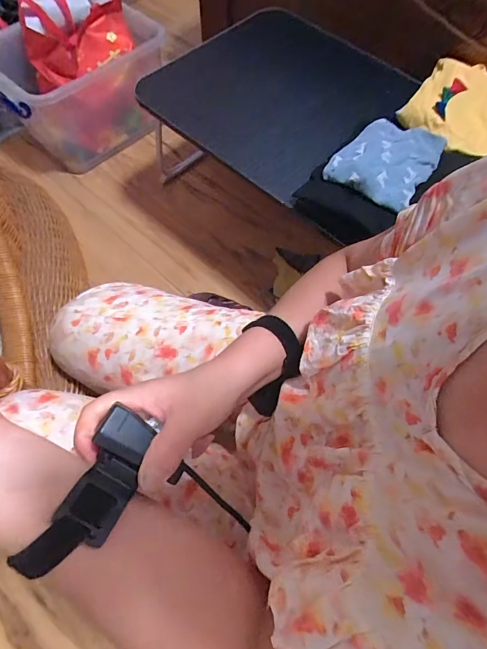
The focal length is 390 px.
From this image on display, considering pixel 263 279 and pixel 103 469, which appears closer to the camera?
pixel 103 469

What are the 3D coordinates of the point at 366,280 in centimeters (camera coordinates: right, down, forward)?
(11.4, -4.1, 35.9)

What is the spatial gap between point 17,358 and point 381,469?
469 millimetres

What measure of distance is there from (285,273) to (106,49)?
2.831ft

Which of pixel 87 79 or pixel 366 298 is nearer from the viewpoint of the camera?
pixel 366 298

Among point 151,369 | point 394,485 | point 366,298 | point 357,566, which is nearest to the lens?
point 357,566

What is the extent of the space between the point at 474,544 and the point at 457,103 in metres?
0.839

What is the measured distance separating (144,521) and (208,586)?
0.060 m

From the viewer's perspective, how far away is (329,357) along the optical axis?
1.094 ft

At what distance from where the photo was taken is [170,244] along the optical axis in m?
1.060

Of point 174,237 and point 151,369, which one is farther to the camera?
point 174,237

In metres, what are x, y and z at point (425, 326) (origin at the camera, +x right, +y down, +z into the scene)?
(0.129, 0.001, 0.274)

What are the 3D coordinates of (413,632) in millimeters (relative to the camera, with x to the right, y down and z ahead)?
(75, 136, 171)

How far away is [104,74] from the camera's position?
102.1 cm

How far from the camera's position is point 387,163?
646mm

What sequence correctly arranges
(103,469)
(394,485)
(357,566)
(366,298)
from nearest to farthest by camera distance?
(357,566) → (394,485) → (103,469) → (366,298)

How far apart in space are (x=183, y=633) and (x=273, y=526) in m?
0.125

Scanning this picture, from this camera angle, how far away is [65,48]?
1.076m

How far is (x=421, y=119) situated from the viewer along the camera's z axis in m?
0.779

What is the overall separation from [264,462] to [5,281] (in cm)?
41.1

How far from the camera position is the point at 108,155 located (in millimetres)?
1182

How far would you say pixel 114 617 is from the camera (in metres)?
0.241

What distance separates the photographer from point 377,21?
947 millimetres
